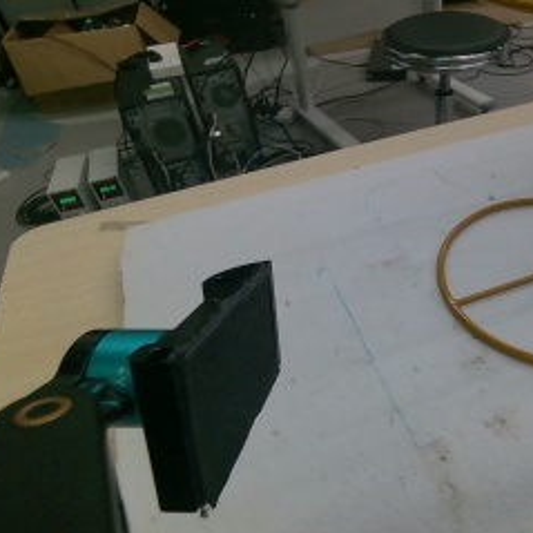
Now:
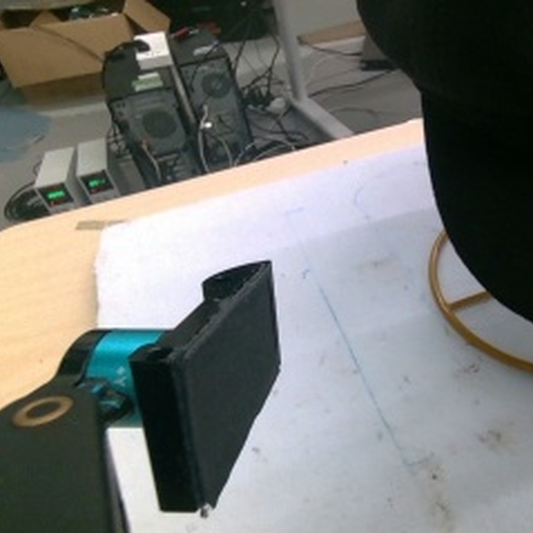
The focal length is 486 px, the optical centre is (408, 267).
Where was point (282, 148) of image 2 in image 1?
[288, 157]
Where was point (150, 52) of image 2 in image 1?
[162, 62]
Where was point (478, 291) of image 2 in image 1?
[484, 288]
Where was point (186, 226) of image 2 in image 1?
[205, 226]
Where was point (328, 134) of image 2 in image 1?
[334, 144]
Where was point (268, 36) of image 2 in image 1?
[277, 47]
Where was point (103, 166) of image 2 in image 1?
[114, 172]
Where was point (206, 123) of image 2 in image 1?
[215, 132]
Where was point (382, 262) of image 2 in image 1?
[393, 261]
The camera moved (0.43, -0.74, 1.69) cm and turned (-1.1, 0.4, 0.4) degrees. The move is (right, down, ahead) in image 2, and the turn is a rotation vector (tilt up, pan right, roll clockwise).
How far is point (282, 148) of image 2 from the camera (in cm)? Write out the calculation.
In image 1: (288, 157)
Lens distortion: small
Corrected for the turn = (288, 157) rotated by (1.1, -0.4, -0.4) degrees = (283, 148)
Parallax in x = 283 - 282 = 1 px, too small to triangulate
Depth ≈ 169.5 cm
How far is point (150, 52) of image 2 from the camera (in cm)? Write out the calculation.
In image 1: (162, 62)
Lens distortion: small
Corrected for the turn = (162, 62) rotated by (1.1, -0.4, -0.4) degrees = (154, 52)
Parallax in x = 154 - 150 = 4 px, too small to triangulate
Depth ≈ 137.9 cm
